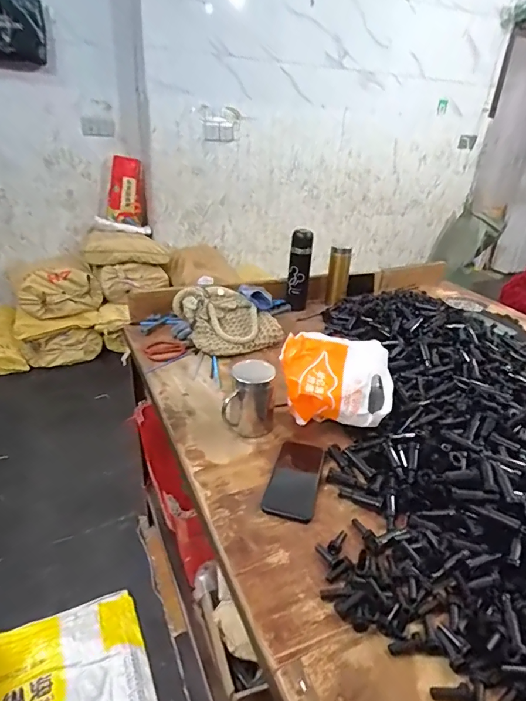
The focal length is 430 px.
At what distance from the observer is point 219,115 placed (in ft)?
7.787

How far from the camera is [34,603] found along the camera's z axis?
1.178 m

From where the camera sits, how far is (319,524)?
606mm

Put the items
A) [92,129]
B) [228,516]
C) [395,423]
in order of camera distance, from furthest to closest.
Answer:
[92,129]
[395,423]
[228,516]

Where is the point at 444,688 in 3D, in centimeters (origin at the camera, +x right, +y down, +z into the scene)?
(18.3, 34.2, 43.3)

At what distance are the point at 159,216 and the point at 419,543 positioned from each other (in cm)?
222.0

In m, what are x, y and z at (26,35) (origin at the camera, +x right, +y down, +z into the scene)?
(-1.013, -1.348, 1.814)

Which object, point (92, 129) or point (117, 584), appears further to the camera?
point (92, 129)

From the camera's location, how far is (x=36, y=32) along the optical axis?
6.384 ft

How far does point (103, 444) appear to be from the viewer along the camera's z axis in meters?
1.970

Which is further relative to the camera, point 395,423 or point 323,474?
point 395,423

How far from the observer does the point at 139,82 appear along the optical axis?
2191 mm

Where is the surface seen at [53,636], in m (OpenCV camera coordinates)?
(-0.542, 0.740, 1.101)

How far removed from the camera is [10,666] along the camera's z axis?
1043 millimetres

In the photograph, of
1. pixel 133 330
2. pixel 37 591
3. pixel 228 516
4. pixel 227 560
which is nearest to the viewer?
pixel 227 560

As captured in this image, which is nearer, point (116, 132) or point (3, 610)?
point (3, 610)

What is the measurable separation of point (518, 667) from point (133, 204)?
2.445 metres

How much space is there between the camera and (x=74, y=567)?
129.7 centimetres

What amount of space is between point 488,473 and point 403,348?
405 mm

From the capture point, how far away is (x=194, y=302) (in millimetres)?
1031

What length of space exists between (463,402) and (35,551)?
1.293 metres

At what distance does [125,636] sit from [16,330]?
1.567 metres

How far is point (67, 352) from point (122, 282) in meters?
0.462
